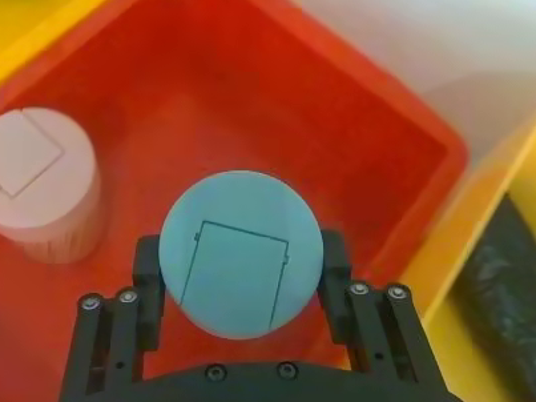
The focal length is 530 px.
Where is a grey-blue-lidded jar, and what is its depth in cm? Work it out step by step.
Location: (241, 242)
Edges: (183, 311), (299, 195)
Span in pixels = √((299 − 183)² + (311 − 195)²) = 164 px
Real span ≈ 4.9 cm
Depth = focal length × real span ÷ span in pixels = 530 × 4.9 ÷ 164 = 15.8 cm
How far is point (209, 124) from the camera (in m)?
0.306
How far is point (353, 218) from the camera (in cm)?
29.1
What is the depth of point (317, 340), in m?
0.262
